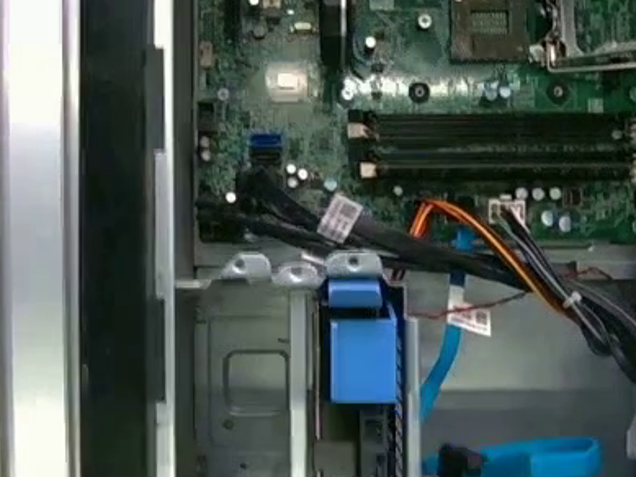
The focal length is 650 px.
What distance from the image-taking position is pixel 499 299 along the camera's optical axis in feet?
1.033

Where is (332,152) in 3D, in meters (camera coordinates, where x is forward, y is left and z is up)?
(0.351, -0.008, 0.046)

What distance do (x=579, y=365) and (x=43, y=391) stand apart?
11.97 inches

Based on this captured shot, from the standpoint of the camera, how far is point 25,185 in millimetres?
370

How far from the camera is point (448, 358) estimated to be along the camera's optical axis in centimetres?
29.3

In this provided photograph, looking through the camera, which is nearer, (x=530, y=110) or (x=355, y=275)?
(x=355, y=275)

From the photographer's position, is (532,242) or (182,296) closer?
(182,296)

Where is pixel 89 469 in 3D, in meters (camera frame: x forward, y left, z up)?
(0.188, 0.067, -0.068)

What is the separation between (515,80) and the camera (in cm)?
35.4

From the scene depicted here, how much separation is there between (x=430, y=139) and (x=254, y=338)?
0.474 ft

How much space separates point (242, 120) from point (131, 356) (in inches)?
7.48

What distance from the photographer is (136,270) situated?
192mm

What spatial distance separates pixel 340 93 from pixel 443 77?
57mm

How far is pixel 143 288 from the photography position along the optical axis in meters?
0.193

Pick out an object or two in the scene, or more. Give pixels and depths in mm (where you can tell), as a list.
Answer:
- light blue cable [520,458]
- blue carrier [360,345]: 206 mm

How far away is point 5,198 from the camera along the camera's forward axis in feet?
1.215

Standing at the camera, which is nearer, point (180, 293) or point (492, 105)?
point (180, 293)

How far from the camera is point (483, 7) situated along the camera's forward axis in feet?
1.162
